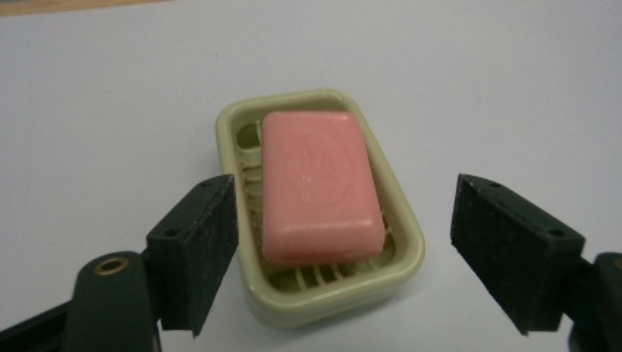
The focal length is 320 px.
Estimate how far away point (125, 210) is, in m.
0.180
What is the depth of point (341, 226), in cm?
13.3
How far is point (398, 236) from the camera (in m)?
0.156
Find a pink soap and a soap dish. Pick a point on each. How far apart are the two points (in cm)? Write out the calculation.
Pink soap: at (323, 217), depth ≈ 13.4 cm
Soap dish: at (297, 295), depth ≈ 13.1 cm
Gap in the image plane ≈ 3.4 cm
Depth gap = 13.4 - 13.1 = 0.3 cm
Straight-line distance = √(gap in the image plane² + depth gap²) = √(3.4² + 0.3²) = 3.4 cm
